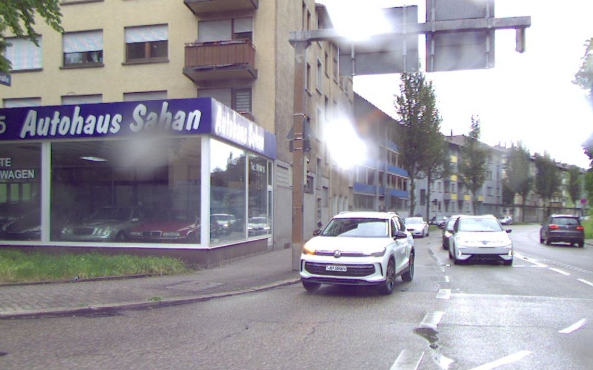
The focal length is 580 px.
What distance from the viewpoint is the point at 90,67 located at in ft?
81.9

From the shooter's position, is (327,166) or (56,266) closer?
(56,266)

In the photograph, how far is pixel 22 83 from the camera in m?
25.5

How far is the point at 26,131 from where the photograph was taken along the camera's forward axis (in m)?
16.4

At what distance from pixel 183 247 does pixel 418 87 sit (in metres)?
44.0

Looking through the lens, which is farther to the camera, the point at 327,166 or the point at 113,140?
the point at 327,166

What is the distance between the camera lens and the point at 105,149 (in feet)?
69.7

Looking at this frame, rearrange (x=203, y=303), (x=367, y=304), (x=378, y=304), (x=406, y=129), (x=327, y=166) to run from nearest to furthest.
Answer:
1. (x=378, y=304)
2. (x=367, y=304)
3. (x=203, y=303)
4. (x=327, y=166)
5. (x=406, y=129)

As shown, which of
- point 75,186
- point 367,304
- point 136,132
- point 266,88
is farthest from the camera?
point 75,186

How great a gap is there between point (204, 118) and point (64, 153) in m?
10.4

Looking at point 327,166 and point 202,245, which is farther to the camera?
point 327,166

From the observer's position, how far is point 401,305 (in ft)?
30.9

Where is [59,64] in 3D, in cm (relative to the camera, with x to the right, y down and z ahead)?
(-1056, -518, 2523)

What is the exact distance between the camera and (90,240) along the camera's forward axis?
627 inches

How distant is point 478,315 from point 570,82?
54158mm

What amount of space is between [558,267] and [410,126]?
39155mm

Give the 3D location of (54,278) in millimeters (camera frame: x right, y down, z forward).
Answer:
(-4716, 1755, 10932)

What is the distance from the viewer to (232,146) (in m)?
19.8

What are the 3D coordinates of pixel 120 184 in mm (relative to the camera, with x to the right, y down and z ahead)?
(-7940, -34, 25621)

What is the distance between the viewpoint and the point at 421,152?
179 ft

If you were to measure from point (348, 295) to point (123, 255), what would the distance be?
5386mm

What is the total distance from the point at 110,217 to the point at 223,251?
347cm

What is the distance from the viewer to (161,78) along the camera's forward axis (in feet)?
79.7
